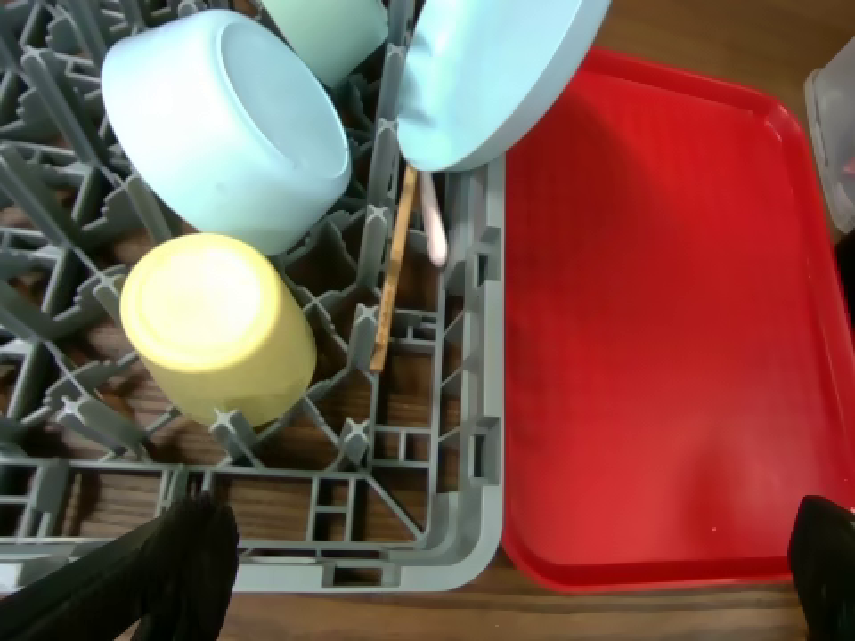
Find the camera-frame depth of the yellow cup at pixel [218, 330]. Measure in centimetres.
About 21.5 centimetres from the camera.
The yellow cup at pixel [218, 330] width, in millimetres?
About 57 millimetres, judging by the image.
